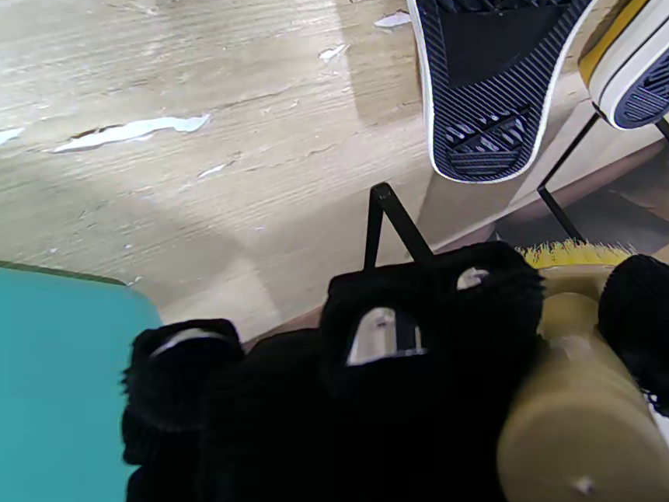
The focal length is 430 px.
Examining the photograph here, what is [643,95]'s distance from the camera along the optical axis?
260mm

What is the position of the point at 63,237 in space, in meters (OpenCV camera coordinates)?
(-0.128, -0.006, 0.222)

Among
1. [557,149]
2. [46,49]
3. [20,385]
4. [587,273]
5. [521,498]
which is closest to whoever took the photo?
[521,498]

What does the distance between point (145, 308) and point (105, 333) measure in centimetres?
4.7

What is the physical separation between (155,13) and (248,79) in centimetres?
4.7

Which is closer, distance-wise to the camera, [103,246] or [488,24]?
[488,24]

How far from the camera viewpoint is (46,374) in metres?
0.200

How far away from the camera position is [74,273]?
0.251 meters

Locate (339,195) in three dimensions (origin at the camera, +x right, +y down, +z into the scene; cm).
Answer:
(0.5, -4.1, 31.4)

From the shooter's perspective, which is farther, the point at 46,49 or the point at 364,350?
the point at 46,49

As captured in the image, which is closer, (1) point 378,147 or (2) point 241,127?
(2) point 241,127

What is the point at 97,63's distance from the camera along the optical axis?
15.6cm

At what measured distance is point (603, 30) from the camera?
269 mm

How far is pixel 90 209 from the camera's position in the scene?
0.215 meters

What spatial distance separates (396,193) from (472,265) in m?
0.272

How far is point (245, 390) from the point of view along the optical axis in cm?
7.9

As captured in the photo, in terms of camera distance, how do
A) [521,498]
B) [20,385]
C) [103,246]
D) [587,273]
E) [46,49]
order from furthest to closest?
[103,246] > [20,385] > [46,49] > [587,273] > [521,498]

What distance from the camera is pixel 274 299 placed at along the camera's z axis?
0.435 meters

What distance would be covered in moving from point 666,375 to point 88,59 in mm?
192

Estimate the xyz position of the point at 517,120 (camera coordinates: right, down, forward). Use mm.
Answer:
(91, -64, 199)

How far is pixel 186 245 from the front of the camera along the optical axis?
0.913 feet

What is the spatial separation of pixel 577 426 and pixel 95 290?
259 mm

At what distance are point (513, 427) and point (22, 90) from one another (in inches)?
6.98
